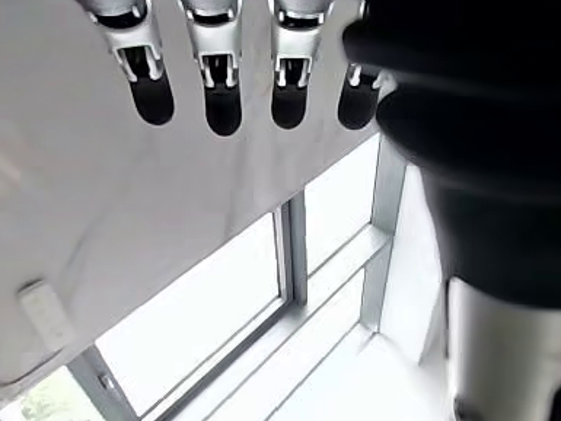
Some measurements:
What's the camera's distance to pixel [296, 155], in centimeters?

136.0 centimeters

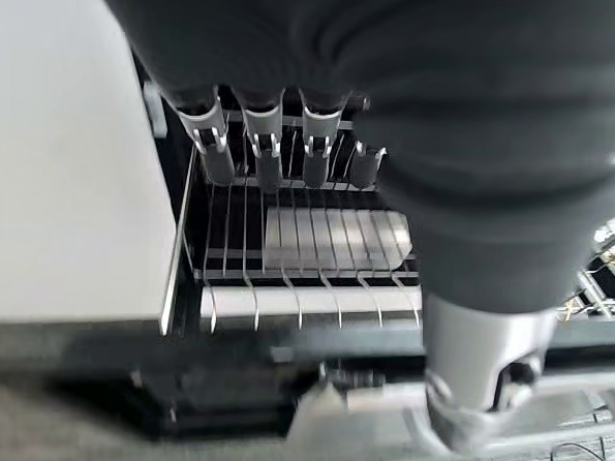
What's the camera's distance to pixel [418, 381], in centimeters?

11.2 centimeters

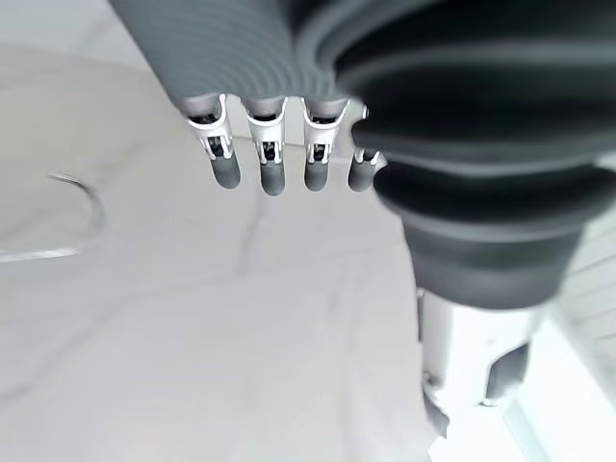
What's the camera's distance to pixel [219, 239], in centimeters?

96.1 centimeters

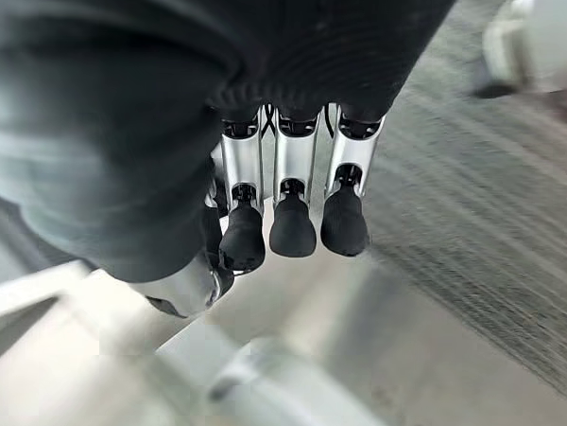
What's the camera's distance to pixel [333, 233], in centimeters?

11.6 centimeters

